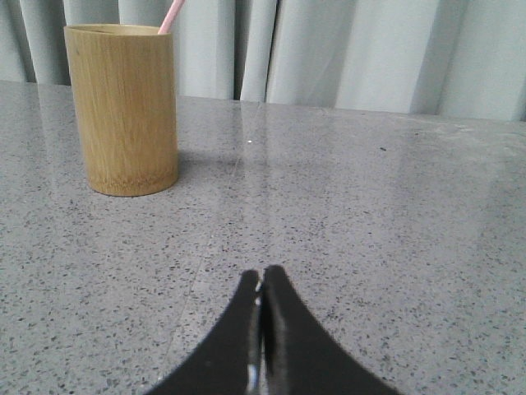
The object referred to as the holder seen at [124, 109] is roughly 146 mm long.
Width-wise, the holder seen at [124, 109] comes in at 75 mm.
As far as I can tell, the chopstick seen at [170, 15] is 313 mm from the camera.
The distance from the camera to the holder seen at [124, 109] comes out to 306 mm.
